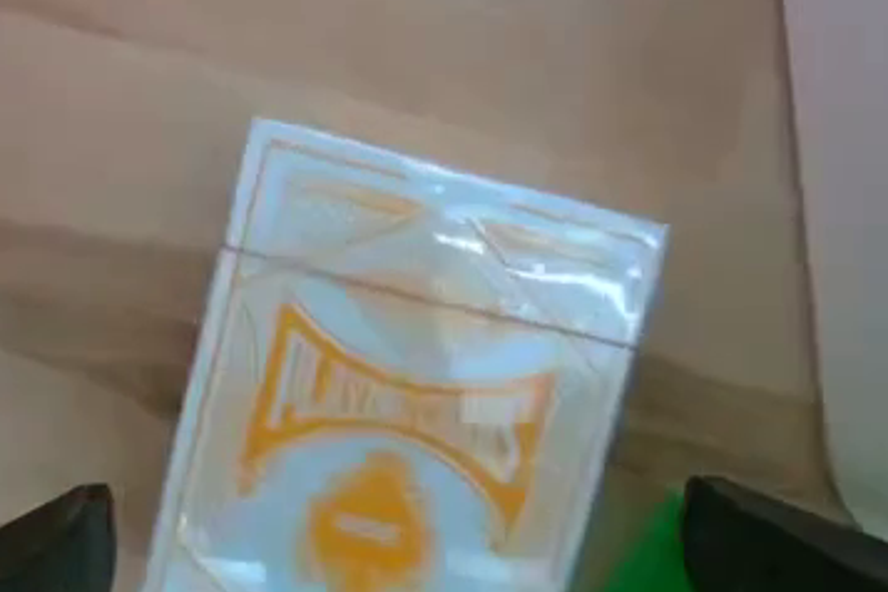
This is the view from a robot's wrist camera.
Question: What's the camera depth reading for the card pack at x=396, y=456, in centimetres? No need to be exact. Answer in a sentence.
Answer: The photo places the card pack at x=396, y=456 at a depth of 13 cm.

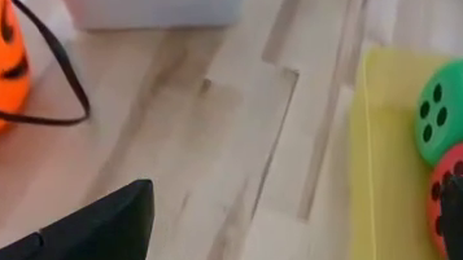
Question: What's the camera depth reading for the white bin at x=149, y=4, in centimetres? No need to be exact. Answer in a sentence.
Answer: The photo places the white bin at x=149, y=4 at a depth of 42 cm.

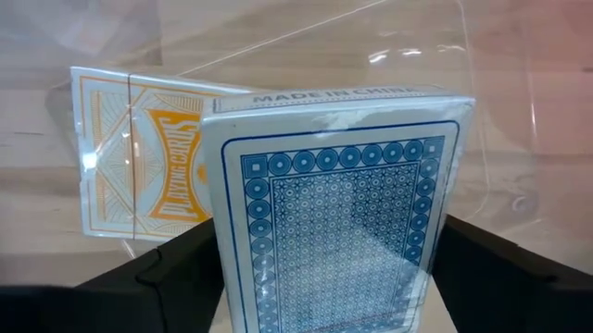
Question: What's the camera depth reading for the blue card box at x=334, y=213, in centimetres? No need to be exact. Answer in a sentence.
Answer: The photo places the blue card box at a depth of 8 cm.

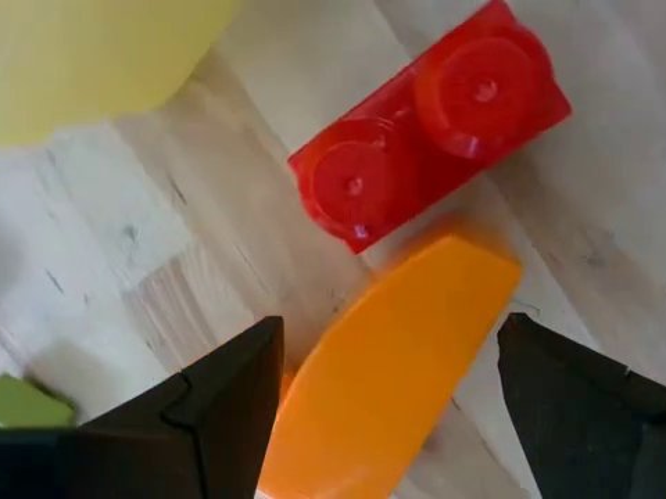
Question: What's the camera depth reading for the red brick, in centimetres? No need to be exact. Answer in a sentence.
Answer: The photo places the red brick at a depth of 9 cm.

